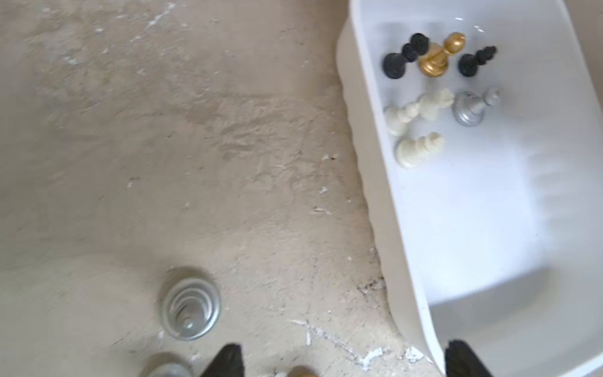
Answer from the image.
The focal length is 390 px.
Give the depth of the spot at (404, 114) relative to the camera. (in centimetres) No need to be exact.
25 centimetres

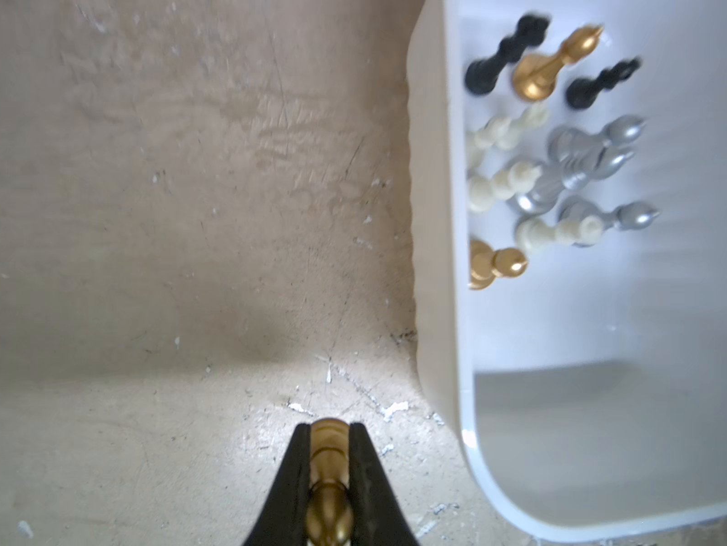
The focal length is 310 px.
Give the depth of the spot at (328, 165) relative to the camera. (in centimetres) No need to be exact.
16 centimetres

